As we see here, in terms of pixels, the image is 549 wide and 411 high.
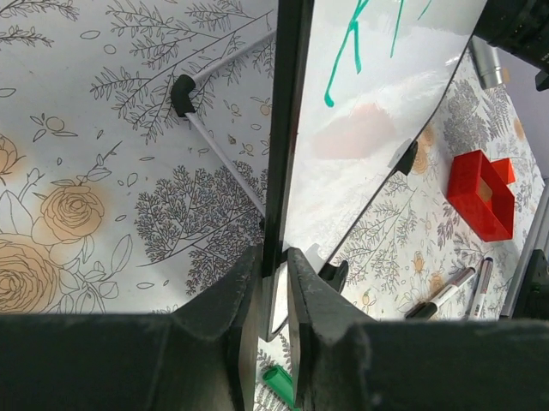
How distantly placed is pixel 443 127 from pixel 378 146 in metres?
0.291

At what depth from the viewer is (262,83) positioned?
0.892 feet

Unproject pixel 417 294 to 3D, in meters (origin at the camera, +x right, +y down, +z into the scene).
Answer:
(0.135, 0.084, 0.344)

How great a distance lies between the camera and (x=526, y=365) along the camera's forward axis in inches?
1.21

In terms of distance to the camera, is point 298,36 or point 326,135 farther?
point 326,135

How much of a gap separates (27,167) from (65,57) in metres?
0.062

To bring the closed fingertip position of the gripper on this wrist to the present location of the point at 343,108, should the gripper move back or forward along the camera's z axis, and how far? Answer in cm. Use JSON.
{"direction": "back", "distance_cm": 3.3}

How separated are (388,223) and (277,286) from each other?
21.2 centimetres

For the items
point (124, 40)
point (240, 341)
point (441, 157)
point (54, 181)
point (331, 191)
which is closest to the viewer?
point (240, 341)

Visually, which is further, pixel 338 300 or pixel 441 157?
pixel 441 157

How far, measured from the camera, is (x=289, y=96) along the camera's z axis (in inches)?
3.15

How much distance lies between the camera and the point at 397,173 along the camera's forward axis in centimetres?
36.3

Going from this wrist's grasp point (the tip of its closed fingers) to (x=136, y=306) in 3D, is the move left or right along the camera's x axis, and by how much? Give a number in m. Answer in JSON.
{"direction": "left", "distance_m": 0.070}

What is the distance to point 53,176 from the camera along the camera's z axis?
175 mm

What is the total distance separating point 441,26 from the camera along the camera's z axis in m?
0.195

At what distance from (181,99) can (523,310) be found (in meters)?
0.503

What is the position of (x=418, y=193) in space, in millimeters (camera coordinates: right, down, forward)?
(149, -12, 378)

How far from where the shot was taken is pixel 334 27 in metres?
0.082

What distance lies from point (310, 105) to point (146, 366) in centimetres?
7.3

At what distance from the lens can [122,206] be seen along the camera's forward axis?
0.193 meters

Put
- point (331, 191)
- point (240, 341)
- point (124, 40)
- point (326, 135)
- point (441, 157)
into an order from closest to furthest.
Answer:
point (240, 341) < point (326, 135) < point (331, 191) < point (124, 40) < point (441, 157)

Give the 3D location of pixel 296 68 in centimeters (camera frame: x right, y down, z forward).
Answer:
(0.5, -2.8, 7.5)

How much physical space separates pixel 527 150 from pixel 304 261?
681 millimetres

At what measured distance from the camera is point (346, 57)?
9.7cm

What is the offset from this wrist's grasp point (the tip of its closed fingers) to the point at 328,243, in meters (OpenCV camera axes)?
(0.030, 0.001, 0.057)

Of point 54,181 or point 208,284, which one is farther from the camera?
point 208,284

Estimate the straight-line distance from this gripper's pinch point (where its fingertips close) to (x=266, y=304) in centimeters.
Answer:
2.2
